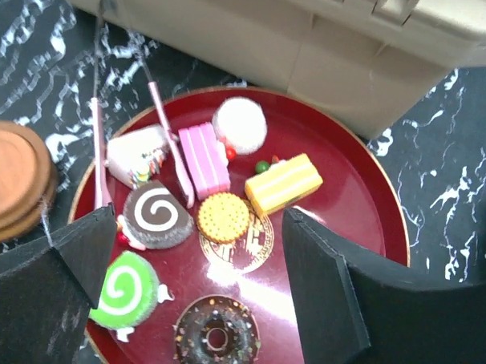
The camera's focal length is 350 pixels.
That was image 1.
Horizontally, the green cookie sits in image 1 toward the left.
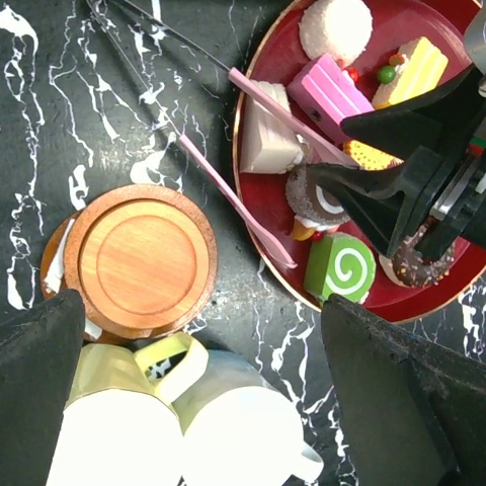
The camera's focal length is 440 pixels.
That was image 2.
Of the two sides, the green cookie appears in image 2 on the right.
